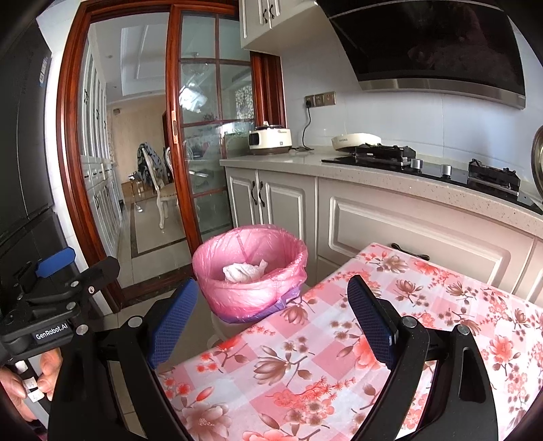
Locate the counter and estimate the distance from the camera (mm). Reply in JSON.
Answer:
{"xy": [305, 162], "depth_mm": 758}

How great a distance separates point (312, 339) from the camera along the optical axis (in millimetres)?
303

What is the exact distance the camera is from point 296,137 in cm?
149.2

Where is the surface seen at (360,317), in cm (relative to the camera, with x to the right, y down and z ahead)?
(4.6, 4.9, 9.6)

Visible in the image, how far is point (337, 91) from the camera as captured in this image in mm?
1072

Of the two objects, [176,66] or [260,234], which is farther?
[176,66]

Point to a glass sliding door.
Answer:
(210, 135)

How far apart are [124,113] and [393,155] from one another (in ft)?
18.762

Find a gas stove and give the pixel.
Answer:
[424,166]

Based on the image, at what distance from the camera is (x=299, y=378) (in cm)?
23.8

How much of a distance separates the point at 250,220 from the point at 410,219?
0.904 m

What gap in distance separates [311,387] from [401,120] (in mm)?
1164

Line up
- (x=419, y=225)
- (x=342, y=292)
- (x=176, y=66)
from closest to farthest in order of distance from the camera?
(x=342, y=292), (x=419, y=225), (x=176, y=66)

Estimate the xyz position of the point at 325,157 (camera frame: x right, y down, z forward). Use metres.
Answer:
(0.240, -0.306, 0.910)

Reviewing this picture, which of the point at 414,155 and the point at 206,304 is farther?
the point at 206,304

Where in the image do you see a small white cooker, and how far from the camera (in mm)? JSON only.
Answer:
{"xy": [269, 137], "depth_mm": 1220}

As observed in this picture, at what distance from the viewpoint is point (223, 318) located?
388mm

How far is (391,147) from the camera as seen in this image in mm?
665

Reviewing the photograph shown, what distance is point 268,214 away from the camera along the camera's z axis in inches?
41.21

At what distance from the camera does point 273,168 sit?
0.871 metres

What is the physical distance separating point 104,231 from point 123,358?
6.593ft
